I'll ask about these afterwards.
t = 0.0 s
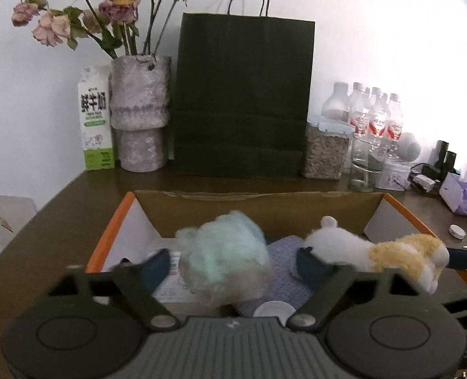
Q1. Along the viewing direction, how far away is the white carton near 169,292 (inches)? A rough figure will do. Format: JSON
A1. {"value_in": 7}

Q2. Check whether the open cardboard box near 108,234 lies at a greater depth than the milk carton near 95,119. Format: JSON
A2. {"value": false}

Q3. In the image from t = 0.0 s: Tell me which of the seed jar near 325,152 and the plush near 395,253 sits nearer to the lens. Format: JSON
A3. {"value": "plush"}

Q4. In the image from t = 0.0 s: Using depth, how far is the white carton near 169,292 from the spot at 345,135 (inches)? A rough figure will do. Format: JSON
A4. {"value_in": 18}

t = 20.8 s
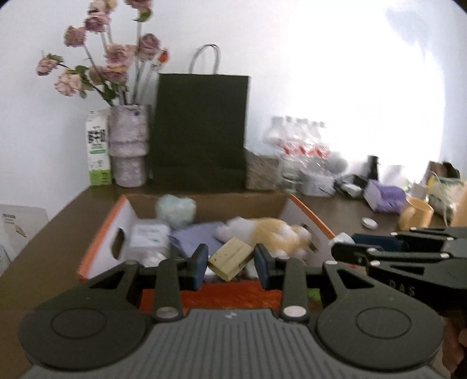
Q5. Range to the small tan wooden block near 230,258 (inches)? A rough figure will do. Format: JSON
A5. {"value_in": 6}

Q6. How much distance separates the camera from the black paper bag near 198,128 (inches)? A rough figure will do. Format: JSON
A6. {"value_in": 22}

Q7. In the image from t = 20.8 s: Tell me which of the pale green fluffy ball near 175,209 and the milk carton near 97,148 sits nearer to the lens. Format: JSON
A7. {"value": "pale green fluffy ball"}

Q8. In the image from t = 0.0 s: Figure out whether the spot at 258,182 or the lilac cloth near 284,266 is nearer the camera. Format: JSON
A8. {"value": "lilac cloth near 284,266"}

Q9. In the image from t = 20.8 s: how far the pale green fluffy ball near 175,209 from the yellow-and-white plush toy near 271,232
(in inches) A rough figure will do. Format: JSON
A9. {"value_in": 6}

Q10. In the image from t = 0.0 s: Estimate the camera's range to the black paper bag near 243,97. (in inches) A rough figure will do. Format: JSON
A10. {"value_in": 16}

